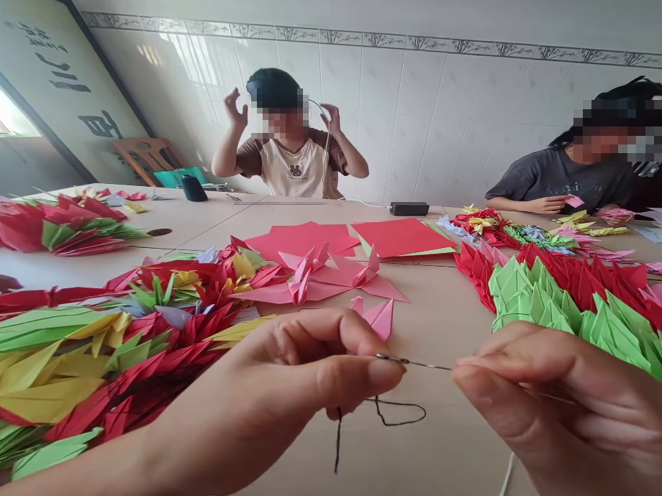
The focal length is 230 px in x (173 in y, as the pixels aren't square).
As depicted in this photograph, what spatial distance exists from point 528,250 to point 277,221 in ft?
2.270

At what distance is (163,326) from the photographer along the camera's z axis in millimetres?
353

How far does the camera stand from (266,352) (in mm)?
115

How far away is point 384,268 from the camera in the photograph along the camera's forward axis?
0.464 metres

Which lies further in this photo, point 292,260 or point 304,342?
point 292,260

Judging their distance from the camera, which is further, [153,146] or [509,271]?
[153,146]

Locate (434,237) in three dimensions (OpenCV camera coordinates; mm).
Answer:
(284, -37, 577)

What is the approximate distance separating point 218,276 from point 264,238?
0.712 feet

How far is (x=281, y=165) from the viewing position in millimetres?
1074

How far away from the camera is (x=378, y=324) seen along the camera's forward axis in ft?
0.976

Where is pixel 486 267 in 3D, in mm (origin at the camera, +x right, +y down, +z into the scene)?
(314, 52, 409)

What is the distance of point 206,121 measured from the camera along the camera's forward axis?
201.4 centimetres

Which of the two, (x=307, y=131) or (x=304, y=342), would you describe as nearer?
(x=304, y=342)

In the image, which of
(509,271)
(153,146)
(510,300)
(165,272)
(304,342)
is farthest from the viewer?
(153,146)

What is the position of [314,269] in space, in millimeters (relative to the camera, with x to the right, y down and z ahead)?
(-28, 54, 450)

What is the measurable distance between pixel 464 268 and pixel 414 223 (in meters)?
0.276

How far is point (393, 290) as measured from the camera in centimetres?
40.3

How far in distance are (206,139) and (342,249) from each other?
83.59 inches

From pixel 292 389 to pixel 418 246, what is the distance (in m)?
0.506

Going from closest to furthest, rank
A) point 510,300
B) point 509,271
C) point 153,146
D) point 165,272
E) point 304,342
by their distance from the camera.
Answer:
point 304,342
point 510,300
point 509,271
point 165,272
point 153,146

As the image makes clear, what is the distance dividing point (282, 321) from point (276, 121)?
1073mm

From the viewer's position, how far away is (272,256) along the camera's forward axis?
1.772 ft

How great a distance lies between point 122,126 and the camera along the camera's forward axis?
1.685 metres
